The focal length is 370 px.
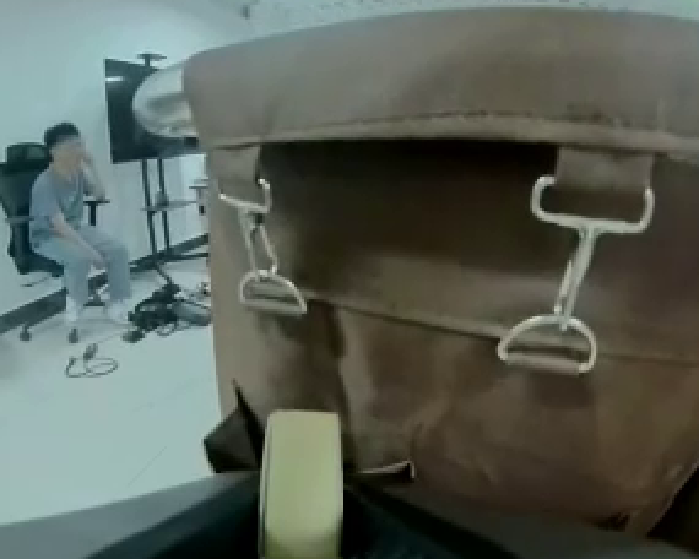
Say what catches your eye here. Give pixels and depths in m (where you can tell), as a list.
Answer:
- brown fabric bag (504, 332)
- small pale-yellow rounded block (305, 486): 0.090 m

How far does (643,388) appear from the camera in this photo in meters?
0.116

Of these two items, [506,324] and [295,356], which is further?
[295,356]

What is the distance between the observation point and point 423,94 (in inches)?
3.45

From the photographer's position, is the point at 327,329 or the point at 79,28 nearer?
the point at 327,329

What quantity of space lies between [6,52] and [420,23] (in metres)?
3.260

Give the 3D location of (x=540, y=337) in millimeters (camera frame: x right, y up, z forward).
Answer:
(61, -18, 111)

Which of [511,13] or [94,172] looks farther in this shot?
[94,172]

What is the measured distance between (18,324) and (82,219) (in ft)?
3.169

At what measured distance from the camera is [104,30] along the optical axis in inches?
92.96

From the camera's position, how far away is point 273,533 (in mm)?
84

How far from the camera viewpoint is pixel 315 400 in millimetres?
187

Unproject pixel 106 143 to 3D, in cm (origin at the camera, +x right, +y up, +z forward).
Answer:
(-201.5, 117.2, 261.1)

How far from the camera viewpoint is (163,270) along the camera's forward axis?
10.029 feet

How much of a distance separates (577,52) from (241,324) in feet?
0.605

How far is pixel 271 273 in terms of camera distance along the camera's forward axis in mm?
149

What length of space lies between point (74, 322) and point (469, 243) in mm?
2818

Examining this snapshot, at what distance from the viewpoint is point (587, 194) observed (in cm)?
8.3
